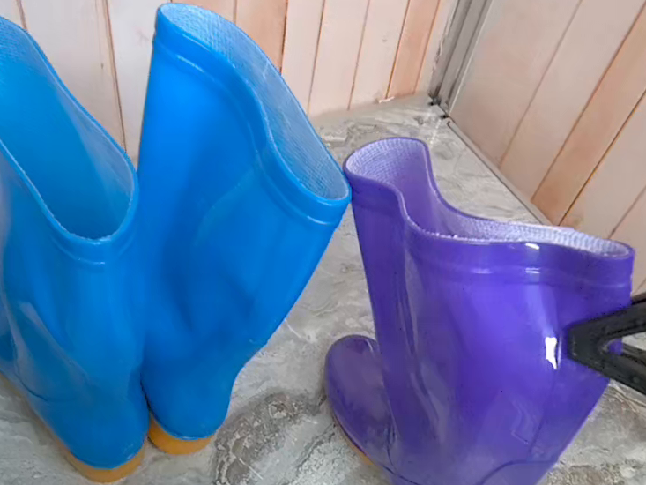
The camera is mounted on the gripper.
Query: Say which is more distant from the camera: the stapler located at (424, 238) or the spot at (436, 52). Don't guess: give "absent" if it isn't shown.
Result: absent
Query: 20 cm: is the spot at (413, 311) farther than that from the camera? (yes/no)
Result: Yes.
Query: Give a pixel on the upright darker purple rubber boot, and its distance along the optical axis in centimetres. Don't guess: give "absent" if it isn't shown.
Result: (470, 372), 28.6 cm
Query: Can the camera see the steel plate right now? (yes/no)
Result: No.
